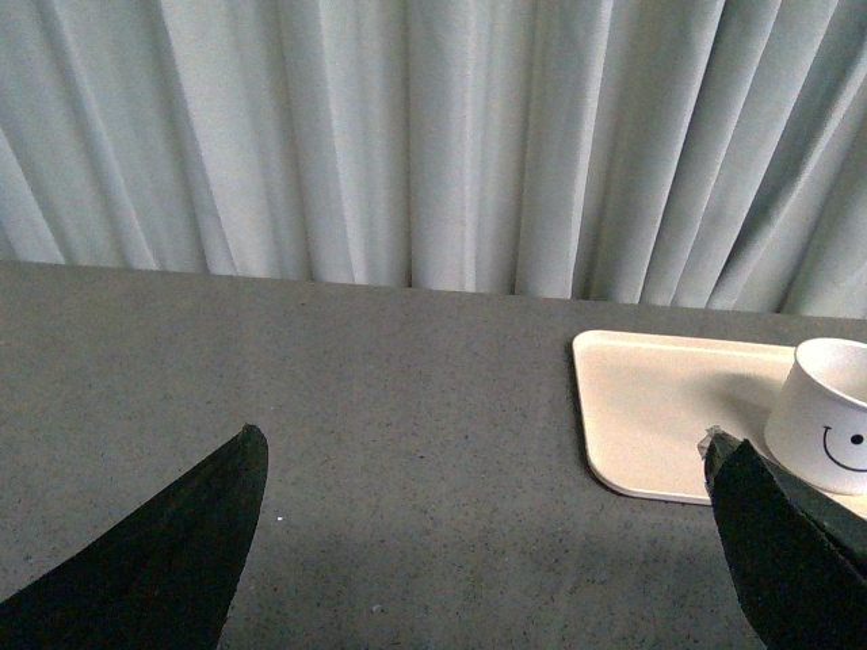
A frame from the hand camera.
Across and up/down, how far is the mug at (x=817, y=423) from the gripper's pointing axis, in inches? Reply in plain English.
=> Move 10.1 in right and 6.7 in down.
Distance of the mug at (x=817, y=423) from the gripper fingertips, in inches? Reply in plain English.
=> Looks like 14.7 in.
